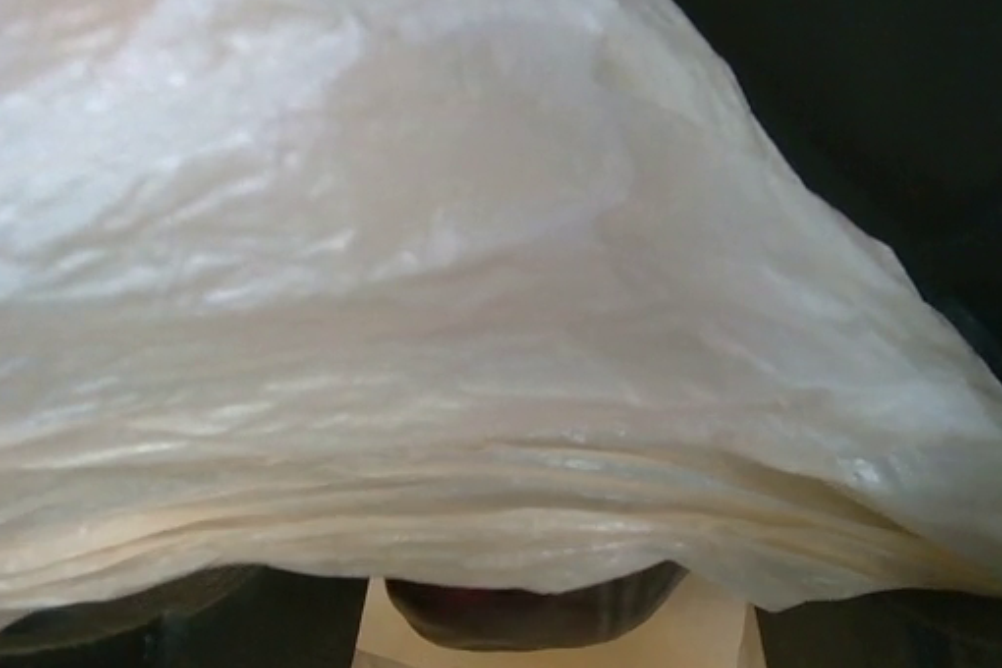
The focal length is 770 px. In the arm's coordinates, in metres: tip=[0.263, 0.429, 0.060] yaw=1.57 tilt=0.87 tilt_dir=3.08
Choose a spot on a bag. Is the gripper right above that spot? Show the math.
Bag: at (388, 250)
Where the gripper would land: (561, 479)
Gap right in the picture ≈ -0.018 m
Gap up in the picture ≈ 0.032 m
Picture right, in the arm's axes = (cos(yaw), sin(yaw)) = (cos(1.57), sin(1.57)) = (0.001, 1.000)
Picture up, in the arm's axes = (-sin(yaw), cos(yaw)) = (-1.000, 0.001)
Move = gap right × picture right + gap up × picture up = -0.018 × (0.001, 1.000) + 0.032 × (-1.000, 0.001) = (-0.032, -0.018) m
New position = tip + move = (0.263, 0.429) + (-0.032, -0.018) = (0.231, 0.411) m
Length of the move = √((-0.032)² + (-0.018)²) = 0.037 m
Lined up (within 0.02 m)? 0.037 ≥ 0.02, so no
